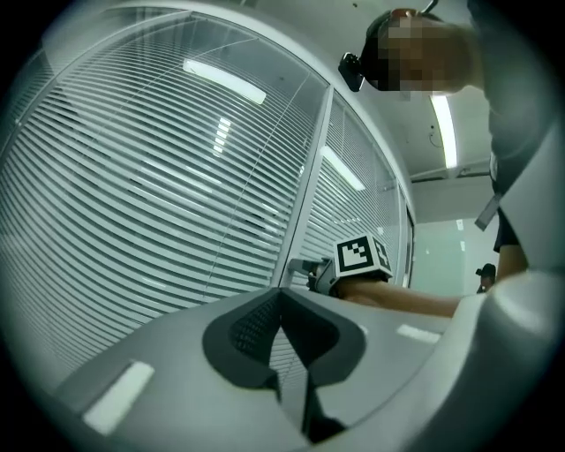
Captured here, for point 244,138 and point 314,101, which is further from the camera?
point 314,101

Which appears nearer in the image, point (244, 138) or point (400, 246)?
point (244, 138)

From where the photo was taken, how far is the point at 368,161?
2.597 feet

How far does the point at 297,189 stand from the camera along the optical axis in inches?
15.94

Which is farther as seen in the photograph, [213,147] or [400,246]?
[400,246]

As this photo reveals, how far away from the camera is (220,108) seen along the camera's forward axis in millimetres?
287

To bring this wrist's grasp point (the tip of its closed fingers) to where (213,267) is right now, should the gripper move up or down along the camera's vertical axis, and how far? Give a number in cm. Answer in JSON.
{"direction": "down", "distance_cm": 3.8}

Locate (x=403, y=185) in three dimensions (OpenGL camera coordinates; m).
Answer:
(1.648, 0.522, -1.402)

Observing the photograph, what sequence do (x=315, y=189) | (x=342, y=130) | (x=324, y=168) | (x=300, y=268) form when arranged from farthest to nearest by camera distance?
(x=342, y=130) → (x=324, y=168) → (x=315, y=189) → (x=300, y=268)

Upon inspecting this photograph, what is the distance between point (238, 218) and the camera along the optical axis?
302mm

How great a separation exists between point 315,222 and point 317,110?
0.570 metres

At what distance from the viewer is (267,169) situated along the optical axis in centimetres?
35.6

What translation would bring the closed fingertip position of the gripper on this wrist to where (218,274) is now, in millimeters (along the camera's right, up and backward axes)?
(-147, -55, -152)

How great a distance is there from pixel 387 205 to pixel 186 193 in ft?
4.021

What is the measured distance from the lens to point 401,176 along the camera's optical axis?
4.554 ft

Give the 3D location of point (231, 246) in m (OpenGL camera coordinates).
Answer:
(-0.114, -0.051, -0.286)

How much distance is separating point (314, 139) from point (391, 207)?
3.182 feet

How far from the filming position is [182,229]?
0.766ft

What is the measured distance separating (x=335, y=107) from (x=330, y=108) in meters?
0.177

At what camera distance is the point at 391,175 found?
113.2 cm

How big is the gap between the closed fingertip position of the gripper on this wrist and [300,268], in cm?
19.3

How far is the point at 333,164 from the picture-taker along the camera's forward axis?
0.532 m

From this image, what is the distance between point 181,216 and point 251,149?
24.5 centimetres

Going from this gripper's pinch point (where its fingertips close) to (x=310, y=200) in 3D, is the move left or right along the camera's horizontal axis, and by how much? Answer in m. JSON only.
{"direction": "right", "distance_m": 0.075}

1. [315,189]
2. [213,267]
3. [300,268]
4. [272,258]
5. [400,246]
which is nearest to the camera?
[213,267]

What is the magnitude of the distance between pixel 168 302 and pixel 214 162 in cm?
31.9

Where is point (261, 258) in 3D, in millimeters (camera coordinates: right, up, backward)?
(-52, -85, -322)
